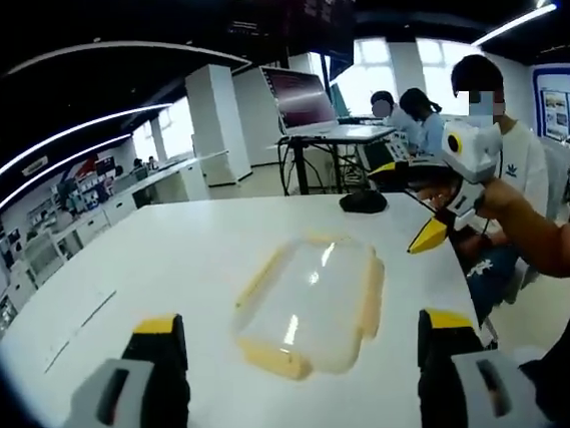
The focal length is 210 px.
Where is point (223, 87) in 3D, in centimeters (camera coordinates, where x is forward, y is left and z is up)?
(364.0, 128.9, 256.7)

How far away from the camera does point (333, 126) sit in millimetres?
710

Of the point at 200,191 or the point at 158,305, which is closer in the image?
the point at 158,305

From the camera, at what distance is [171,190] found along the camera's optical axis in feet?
8.98

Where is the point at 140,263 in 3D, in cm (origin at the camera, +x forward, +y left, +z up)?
(39.8, 33.7, -11.1)

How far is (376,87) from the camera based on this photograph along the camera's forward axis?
11.471 ft

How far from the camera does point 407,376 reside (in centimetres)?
11.7

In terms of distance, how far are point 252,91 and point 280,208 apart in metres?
4.77

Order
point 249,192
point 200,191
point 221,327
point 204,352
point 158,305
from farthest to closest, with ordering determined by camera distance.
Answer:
point 249,192 → point 200,191 → point 158,305 → point 221,327 → point 204,352

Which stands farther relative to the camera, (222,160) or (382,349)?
(222,160)

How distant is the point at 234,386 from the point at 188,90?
481.9 cm

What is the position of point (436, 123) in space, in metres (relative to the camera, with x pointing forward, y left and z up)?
(0.990, -0.940, 0.579)

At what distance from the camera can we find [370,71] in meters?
3.38

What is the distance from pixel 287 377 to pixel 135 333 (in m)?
0.14

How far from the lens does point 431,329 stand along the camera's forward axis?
0.07 metres

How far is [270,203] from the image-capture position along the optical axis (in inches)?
21.85

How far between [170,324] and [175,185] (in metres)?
3.01

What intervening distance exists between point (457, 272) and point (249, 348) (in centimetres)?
27.0

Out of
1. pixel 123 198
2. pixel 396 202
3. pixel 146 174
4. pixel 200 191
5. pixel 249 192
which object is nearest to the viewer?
pixel 396 202

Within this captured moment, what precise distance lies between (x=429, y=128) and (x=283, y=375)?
145.2 centimetres

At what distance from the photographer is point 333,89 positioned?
3.861 ft

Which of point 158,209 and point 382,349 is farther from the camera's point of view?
point 158,209

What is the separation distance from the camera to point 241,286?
11.12 inches
